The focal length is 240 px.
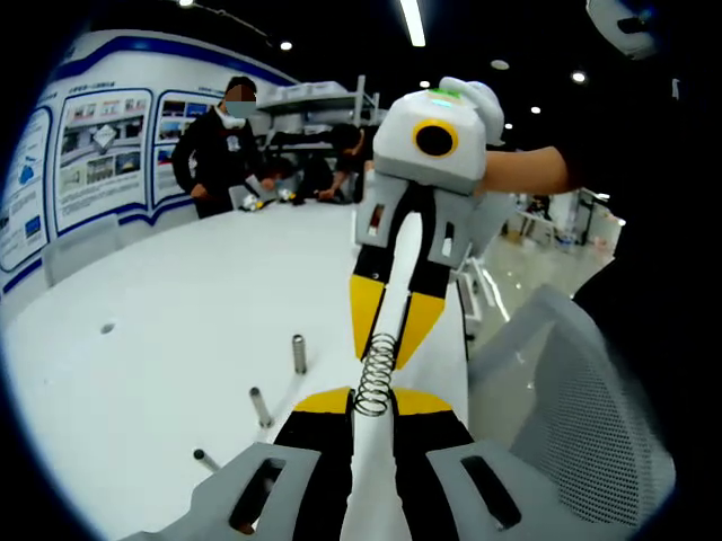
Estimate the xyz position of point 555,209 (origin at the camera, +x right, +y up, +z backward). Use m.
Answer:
(4.355, 1.555, -4.097)

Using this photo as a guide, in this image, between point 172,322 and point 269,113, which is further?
point 269,113

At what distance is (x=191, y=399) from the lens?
200 millimetres

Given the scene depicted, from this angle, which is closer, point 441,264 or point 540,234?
point 441,264

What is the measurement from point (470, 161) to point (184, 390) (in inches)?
14.57

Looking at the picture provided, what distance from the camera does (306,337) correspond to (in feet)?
1.13

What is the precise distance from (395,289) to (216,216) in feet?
3.44

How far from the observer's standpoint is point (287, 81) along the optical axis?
2.45 metres

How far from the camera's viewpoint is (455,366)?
12.35 inches

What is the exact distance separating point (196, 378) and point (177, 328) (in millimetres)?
128

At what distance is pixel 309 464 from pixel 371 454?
18.9 centimetres

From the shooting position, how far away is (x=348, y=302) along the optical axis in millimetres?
451

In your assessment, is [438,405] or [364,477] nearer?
[438,405]

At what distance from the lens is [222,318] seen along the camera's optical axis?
352 mm

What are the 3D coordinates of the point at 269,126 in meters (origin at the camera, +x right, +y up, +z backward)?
(-1.290, 1.977, -2.522)

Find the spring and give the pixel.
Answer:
(377, 375)

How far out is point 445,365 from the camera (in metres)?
0.32

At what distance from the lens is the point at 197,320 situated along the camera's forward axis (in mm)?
332
